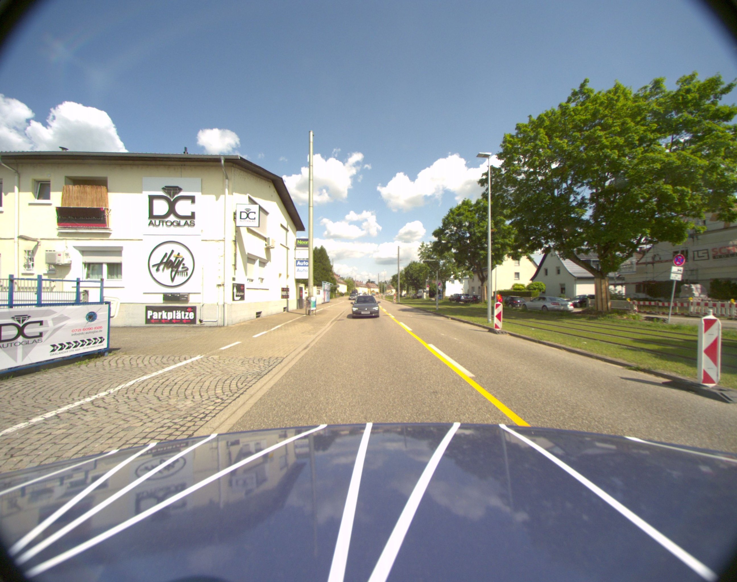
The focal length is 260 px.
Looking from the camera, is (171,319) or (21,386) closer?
(21,386)

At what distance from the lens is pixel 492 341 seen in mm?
9013

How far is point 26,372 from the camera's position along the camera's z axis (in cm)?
459

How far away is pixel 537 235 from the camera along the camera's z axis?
19.2 m

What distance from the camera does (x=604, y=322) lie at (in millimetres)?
14284

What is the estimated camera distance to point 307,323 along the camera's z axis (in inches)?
539

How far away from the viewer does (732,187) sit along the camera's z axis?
39.1 ft

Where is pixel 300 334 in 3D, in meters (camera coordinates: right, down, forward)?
(-2.86, 1.67, 10.67)

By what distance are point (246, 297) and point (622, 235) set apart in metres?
19.8

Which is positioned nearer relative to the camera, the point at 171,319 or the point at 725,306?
the point at 171,319

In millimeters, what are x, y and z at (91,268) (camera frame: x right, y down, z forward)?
(-12618, -1150, 11732)

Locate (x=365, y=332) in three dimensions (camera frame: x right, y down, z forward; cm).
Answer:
(-19, 167, 1130)

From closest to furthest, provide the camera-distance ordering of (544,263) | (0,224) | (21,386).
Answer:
(21,386)
(0,224)
(544,263)

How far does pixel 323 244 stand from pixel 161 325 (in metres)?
56.8

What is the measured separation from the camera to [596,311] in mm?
16883

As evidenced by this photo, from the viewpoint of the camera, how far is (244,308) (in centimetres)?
1264

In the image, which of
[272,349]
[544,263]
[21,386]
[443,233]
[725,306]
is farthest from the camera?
[544,263]

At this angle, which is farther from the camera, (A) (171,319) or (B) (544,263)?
(B) (544,263)

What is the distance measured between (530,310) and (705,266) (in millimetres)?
14851

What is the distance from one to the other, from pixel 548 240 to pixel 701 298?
13169 millimetres

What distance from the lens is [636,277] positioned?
27721 mm

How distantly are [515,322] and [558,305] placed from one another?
374 inches

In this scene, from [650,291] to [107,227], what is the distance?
130 feet
